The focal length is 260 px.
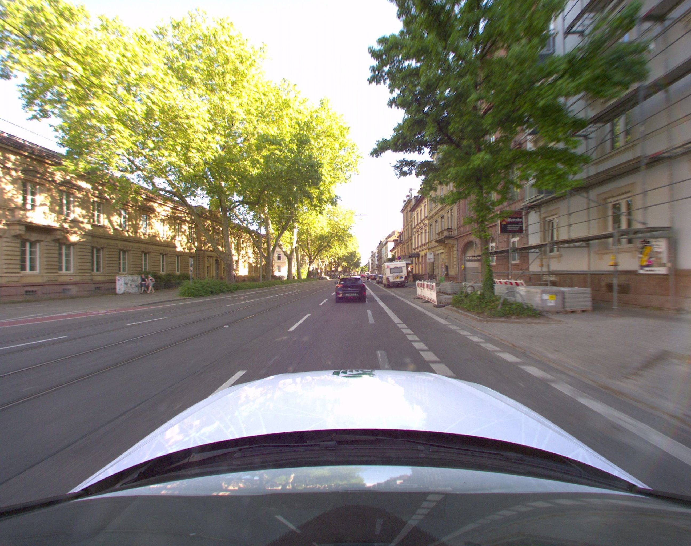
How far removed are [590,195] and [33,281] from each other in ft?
110

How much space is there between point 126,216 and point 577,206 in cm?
3615

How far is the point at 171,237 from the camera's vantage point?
32.4 metres

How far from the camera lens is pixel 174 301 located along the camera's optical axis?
17265 mm

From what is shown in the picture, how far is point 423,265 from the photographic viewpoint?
3903 centimetres

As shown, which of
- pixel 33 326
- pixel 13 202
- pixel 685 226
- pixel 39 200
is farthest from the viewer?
pixel 39 200

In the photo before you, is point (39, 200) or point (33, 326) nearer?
point (33, 326)

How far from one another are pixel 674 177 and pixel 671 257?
2255 mm

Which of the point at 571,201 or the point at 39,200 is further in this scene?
the point at 39,200

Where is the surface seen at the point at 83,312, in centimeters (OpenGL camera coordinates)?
(-1271, -194, -1231)

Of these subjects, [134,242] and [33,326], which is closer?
[33,326]

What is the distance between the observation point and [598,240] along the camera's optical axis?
9905 millimetres

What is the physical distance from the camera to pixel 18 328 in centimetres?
825

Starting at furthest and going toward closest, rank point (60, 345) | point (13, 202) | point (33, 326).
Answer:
point (13, 202) → point (33, 326) → point (60, 345)

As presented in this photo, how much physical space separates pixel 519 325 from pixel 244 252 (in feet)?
169

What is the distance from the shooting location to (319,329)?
23.9ft

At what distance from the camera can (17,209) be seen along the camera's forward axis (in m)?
17.2

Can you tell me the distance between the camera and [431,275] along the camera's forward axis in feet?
112

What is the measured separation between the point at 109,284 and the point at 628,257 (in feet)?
117

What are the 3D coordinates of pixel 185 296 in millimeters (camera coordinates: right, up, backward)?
(-12078, -1829, -18968)

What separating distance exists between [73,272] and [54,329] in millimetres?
19053

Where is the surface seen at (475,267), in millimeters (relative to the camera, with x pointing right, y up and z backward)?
(11307, 358, -23374)

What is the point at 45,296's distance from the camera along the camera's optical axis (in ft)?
62.5
